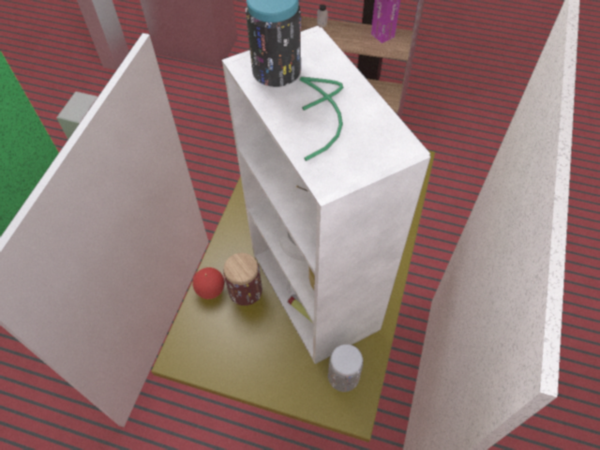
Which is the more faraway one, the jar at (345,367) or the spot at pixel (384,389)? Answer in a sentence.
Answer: The spot at pixel (384,389) is more distant.
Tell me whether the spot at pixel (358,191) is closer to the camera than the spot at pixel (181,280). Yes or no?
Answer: Yes.
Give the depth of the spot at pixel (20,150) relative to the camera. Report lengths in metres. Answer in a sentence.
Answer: I'd estimate 2.22 m.
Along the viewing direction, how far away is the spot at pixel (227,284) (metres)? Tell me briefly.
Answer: Close to 1.29 m.
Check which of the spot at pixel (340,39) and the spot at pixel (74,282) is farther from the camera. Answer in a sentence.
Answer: The spot at pixel (340,39) is the farther one.
